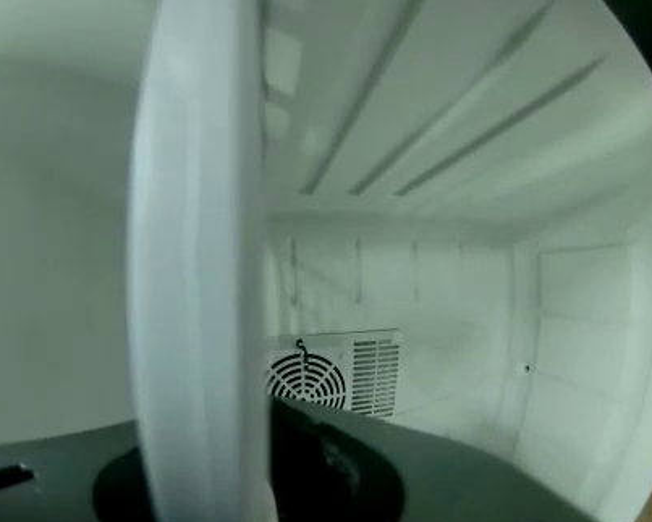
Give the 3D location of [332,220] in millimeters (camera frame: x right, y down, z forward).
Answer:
(6, -36, 225)

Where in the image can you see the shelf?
(199, 241)

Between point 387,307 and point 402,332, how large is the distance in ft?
0.094

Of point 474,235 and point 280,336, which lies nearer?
point 280,336

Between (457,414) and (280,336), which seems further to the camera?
(457,414)

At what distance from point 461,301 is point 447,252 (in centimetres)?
5.2

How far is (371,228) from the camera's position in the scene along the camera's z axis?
23.3 cm

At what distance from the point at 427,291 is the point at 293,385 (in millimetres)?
157

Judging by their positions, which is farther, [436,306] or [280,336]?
[436,306]

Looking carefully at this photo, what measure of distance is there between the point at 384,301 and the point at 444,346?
0.283ft

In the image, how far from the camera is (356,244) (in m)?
0.229

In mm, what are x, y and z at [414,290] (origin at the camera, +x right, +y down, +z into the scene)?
(88, 27, 243)

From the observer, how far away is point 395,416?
0.225 m

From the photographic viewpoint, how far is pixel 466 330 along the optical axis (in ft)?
0.830

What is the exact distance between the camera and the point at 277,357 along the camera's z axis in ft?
0.654

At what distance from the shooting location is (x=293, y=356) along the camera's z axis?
0.204 meters

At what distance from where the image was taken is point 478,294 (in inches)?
10.15

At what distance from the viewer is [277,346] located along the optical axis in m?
0.202
